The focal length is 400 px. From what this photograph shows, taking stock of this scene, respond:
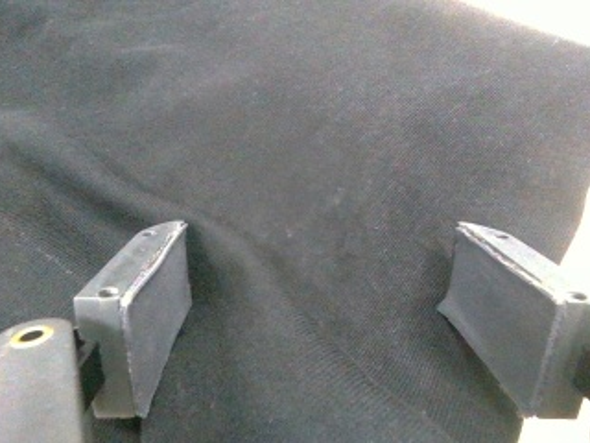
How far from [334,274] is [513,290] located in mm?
46

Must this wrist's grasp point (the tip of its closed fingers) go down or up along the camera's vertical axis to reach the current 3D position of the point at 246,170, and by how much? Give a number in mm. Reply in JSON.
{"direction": "up", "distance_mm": 26}

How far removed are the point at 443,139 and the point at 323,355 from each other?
9.0 centimetres

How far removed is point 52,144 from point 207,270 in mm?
96

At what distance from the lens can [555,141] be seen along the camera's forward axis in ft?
0.457

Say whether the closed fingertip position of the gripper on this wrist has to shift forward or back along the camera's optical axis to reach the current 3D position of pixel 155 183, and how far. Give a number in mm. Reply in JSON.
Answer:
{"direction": "forward", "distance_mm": 30}

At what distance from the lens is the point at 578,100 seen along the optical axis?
6.00 inches

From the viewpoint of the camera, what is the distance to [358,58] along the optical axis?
0.563ft

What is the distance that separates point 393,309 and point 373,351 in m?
0.013

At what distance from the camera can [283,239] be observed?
122mm

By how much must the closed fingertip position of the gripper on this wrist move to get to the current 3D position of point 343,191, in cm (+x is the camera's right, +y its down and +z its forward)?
(1.1, -1.8, 1.9)

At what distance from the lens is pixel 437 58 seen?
6.73 inches

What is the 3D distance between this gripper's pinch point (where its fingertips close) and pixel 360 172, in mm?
38

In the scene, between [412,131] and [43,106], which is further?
[43,106]

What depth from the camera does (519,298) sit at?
3.05 inches

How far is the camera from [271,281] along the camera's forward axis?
0.110 meters

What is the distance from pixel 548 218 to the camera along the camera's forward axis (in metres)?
0.121

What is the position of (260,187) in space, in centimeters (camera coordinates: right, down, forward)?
(-1.2, -1.2, 13.6)

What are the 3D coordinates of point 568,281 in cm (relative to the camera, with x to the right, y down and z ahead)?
(5.0, 1.1, 7.4)

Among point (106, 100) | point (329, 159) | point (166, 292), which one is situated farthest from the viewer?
point (106, 100)

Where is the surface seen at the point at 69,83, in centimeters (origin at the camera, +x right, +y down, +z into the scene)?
(-10.2, -6.2, 17.6)

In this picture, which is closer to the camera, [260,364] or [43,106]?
[260,364]

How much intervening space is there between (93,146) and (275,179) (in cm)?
7.9

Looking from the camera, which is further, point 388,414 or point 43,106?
point 43,106

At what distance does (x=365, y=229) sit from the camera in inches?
4.80

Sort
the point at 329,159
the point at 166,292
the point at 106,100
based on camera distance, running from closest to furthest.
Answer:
the point at 166,292
the point at 329,159
the point at 106,100

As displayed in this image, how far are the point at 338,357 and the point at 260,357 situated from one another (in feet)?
0.060
